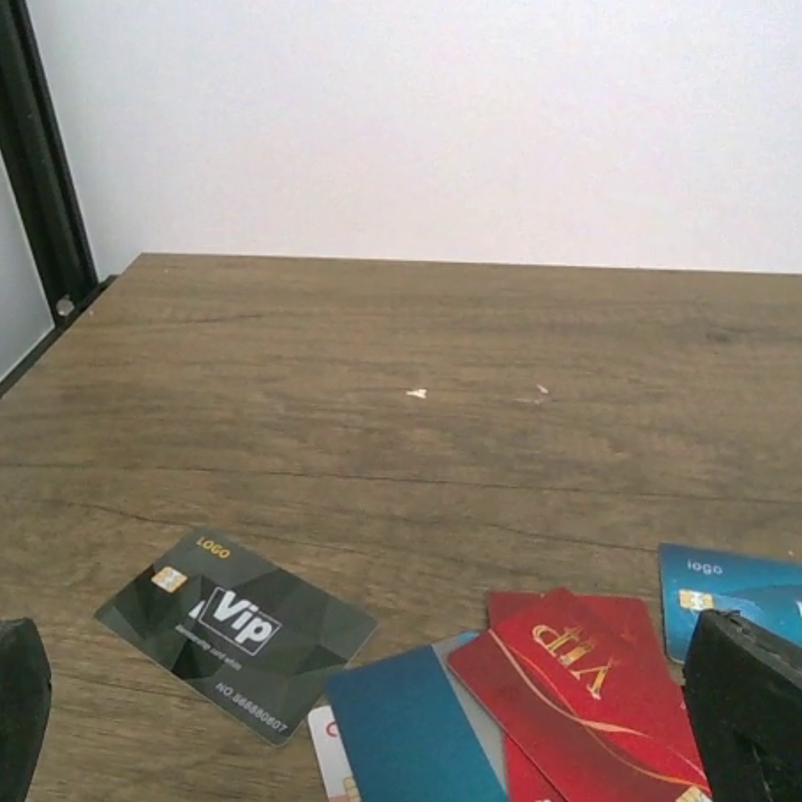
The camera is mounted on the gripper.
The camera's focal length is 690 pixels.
The side-to-side move that centers the gripper on the black Vip card near (235, 624) is 4.4 cm to the left.
Going by the hand-eye camera, the hand must shift toward the blue VIP card near (422, 742) down.
Relative to the jaws, the side-to-side position of the blue VIP card near (422, 742) is 1.7 cm to the right.
